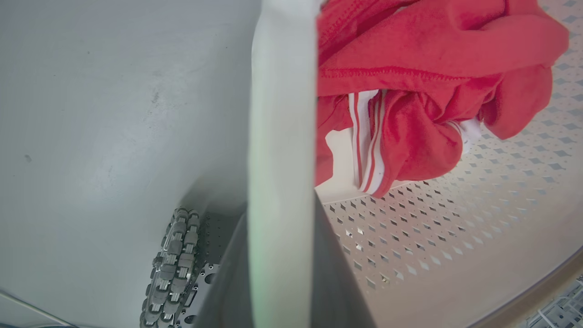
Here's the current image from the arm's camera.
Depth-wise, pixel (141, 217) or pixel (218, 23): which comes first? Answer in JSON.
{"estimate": "pixel (218, 23)"}
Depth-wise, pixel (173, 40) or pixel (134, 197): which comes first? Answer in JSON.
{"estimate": "pixel (173, 40)"}
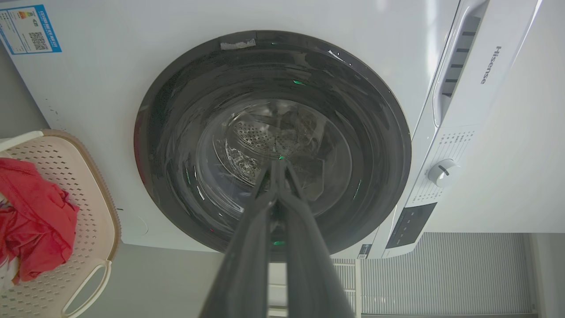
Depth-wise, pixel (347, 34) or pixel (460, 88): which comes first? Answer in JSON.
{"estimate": "pixel (347, 34)"}
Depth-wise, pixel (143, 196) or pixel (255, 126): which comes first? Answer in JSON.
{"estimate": "pixel (255, 126)"}
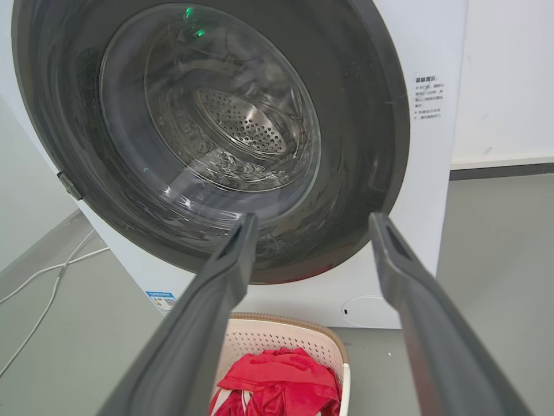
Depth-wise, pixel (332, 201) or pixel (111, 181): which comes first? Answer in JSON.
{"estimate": "pixel (332, 201)"}
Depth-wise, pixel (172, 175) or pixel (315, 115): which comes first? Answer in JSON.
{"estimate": "pixel (315, 115)"}
